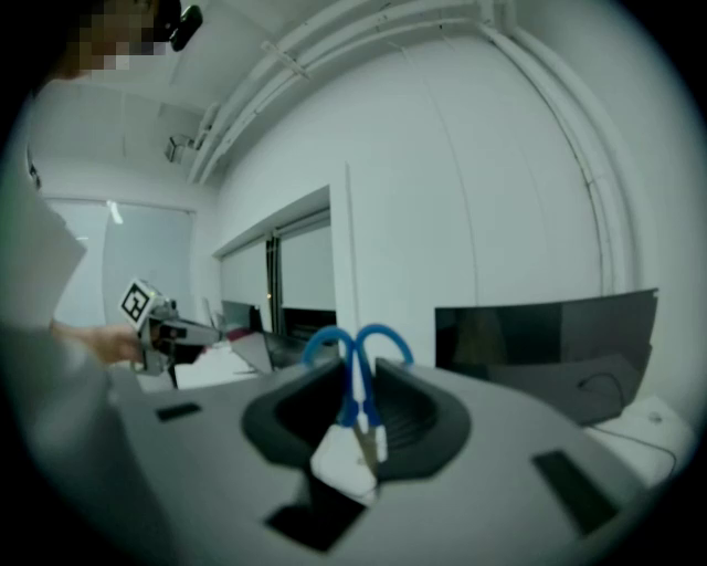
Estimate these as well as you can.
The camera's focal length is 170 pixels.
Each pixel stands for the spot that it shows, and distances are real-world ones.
pixel x=435, y=315–pixel x=223, y=281 distance - 2639 mm
pixel x=240, y=334 z distance from camera - 803 mm
depth reading for pixel x=435, y=315 - 343 mm
pixel x=252, y=195 z-depth - 1303 mm
